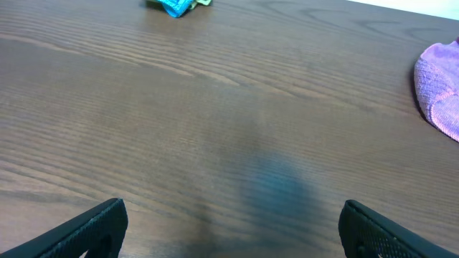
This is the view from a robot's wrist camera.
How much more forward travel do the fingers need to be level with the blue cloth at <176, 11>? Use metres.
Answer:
roughly 0.351 m
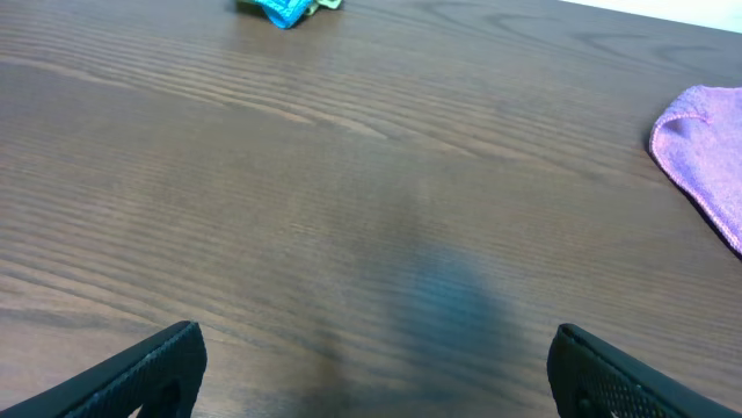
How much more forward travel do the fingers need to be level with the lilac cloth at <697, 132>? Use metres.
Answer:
roughly 0.279 m
